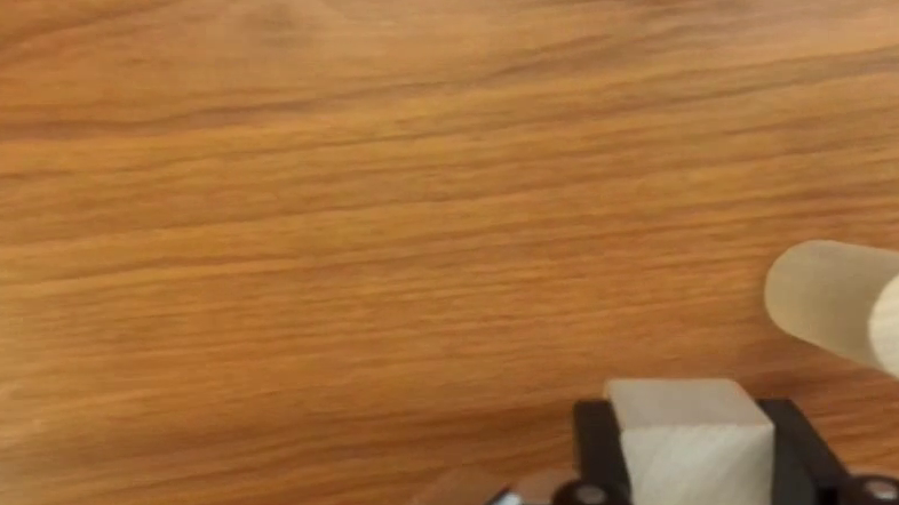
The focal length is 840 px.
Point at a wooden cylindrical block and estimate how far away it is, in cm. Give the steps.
Location: (897, 310)
Edge pixels: (873, 367), (891, 251)
Span in the image = √((891 - 873)² + (367 - 251)²) = 117 px
True span ≈ 3.0 cm
Depth = focal length × true span / span in the image = 840 × 3.0 / 117 = 21.5 cm
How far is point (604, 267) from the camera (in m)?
0.265
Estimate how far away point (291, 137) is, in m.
0.255
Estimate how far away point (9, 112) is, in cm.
25.4
